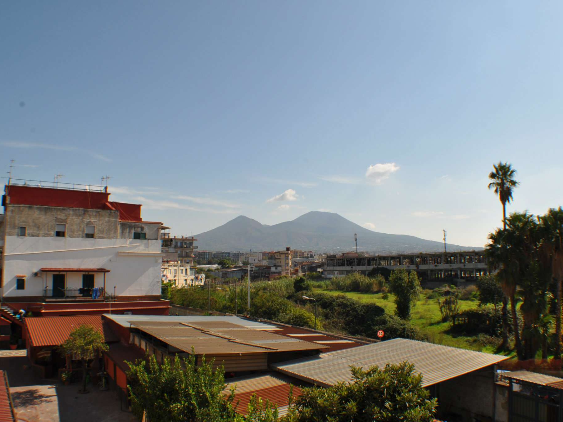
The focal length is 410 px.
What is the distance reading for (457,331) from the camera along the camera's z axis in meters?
32.3

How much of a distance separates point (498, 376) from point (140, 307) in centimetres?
2354

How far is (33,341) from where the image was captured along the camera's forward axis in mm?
19251

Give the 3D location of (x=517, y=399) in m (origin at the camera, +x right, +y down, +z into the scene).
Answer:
(7.30, 5.84, 12.66)

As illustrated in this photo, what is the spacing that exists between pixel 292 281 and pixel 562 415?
49839 mm

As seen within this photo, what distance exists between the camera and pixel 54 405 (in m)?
16.3

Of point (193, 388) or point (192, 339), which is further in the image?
point (192, 339)

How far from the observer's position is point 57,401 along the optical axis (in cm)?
1680

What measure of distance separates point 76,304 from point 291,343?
58.1 ft

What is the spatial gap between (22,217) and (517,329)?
3438 centimetres

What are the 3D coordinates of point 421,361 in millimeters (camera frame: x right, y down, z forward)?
(4244, 4563, 12420)

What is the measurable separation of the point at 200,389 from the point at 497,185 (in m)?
36.6

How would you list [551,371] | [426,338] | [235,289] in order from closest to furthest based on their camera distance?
[551,371]
[426,338]
[235,289]

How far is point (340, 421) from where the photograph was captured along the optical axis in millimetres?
6348

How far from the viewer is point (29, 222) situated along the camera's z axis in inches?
1170

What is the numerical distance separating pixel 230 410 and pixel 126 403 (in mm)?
10581

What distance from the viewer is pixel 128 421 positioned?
14637 mm

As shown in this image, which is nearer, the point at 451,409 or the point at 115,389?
the point at 451,409

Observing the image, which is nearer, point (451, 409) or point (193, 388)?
point (193, 388)

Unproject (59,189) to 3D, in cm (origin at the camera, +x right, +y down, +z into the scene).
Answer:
(-1705, -164, 3198)

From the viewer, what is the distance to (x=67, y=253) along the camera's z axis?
30700mm

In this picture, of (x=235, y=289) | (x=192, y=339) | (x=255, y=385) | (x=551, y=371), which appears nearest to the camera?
(x=255, y=385)

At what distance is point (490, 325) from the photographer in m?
32.1
